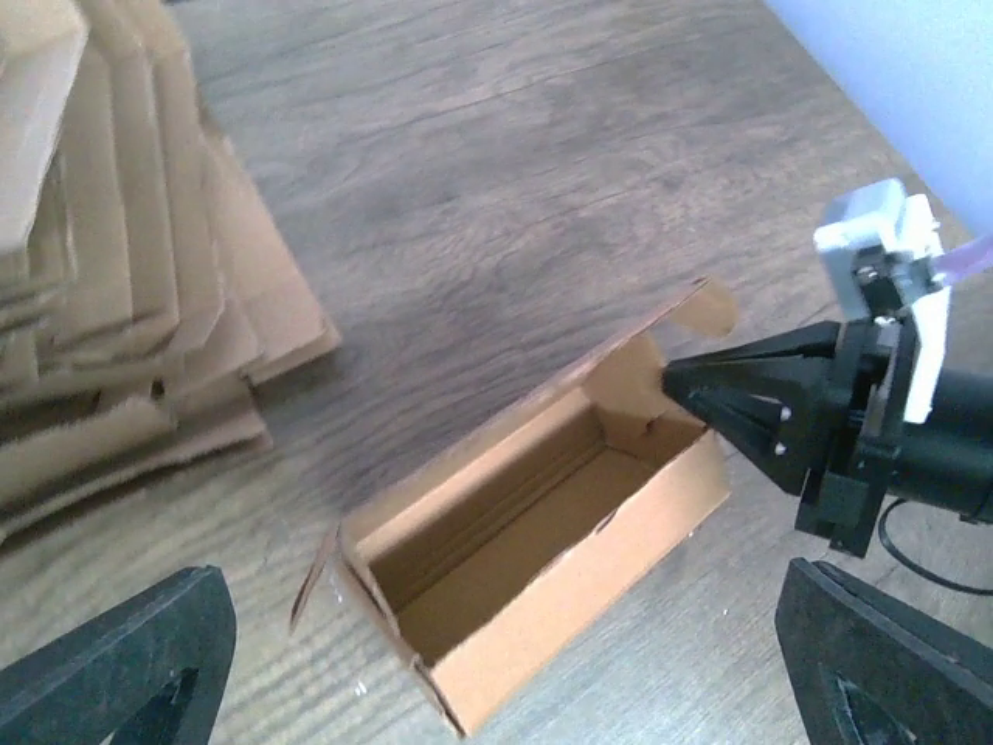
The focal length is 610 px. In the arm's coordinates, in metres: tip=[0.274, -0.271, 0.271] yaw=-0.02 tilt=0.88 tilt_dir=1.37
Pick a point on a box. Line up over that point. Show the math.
Box: at (498, 551)
Where the gripper would land: (411, 636)
Offset right in the picture ≈ 0.047 m
Offset up in the picture ≈ 0.044 m
Picture right, in the arm's axes = (cos(yaw), sin(yaw)) = (cos(-0.02), sin(-0.02)) = (1.000, -0.020)
Picture up, in the arm's axes = (-sin(yaw), cos(yaw)) = (0.020, 1.000)
Move = offset right × picture right + offset up × picture up = 0.047 × (1.000, -0.020) + 0.044 × (0.020, 1.000) = (0.048, 0.043) m
Goal = tip + move = (0.274, -0.271) + (0.048, 0.043) = (0.322, -0.228) m
Distance to move = √(0.048² + 0.043²) = 0.064 m
Lined up before the move (within 0.02 m)? 0.064 ≥ 0.02, so no
